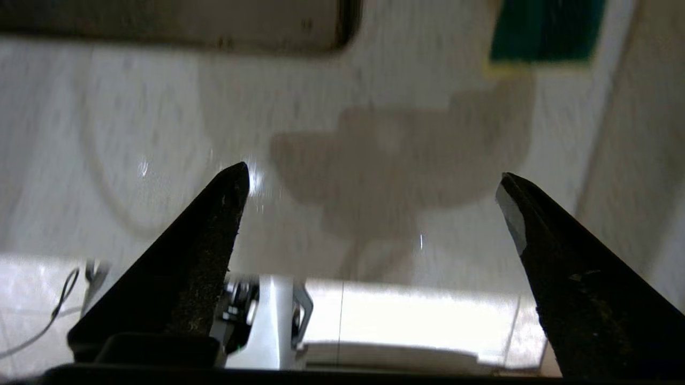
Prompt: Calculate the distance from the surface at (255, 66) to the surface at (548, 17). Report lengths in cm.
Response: 12.0

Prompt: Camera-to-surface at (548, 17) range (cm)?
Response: 13.6

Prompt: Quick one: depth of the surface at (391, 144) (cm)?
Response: 15.4

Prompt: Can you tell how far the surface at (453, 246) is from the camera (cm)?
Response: 16.8

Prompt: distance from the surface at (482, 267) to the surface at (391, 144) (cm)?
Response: 7.8

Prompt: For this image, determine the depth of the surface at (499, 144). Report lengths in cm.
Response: 15.4

